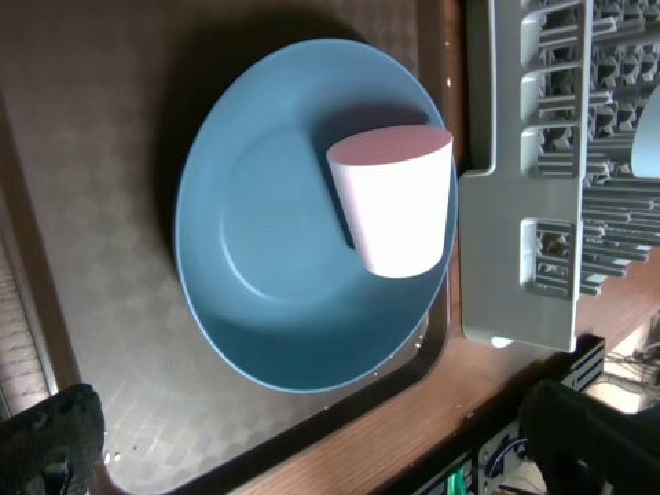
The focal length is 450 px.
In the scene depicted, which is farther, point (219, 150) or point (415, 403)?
point (415, 403)

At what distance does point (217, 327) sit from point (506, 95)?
27.4 centimetres

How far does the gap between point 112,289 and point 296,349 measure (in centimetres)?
11.8

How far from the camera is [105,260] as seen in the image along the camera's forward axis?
22.5cm

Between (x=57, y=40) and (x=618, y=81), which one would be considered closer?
(x=57, y=40)

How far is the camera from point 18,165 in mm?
196

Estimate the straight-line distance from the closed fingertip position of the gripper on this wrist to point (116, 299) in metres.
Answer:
0.175

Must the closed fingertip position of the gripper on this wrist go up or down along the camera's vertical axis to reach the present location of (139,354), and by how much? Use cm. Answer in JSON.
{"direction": "down", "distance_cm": 2.6}

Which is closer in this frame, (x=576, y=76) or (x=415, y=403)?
(x=576, y=76)

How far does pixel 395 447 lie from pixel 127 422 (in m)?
0.248

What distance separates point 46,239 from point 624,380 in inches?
135.72

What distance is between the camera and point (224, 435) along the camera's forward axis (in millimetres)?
288

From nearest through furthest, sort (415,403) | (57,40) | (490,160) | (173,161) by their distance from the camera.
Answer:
(57,40)
(173,161)
(490,160)
(415,403)

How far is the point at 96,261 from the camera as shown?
22.3cm

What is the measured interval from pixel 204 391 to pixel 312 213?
0.133 m

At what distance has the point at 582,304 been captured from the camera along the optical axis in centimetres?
59.8

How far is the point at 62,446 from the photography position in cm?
7.9

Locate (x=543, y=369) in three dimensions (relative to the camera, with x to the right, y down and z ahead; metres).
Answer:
(0.265, 0.151, 0.563)

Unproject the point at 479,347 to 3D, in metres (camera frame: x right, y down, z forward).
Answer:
(0.153, 0.102, 0.465)

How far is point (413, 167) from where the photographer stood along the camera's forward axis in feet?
0.819

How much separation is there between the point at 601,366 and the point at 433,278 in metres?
0.459

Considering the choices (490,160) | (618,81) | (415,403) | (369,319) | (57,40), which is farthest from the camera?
(618,81)

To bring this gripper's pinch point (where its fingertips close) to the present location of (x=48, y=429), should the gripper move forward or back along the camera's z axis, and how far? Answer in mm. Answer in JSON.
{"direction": "back", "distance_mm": 20}

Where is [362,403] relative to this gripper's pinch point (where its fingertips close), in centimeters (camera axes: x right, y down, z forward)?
(3.1, 9.0, 26.0)

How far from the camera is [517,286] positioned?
1.252 ft

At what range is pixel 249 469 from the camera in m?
0.297

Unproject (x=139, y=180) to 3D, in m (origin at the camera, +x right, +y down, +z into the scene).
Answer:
(-0.100, -0.035, 0.230)
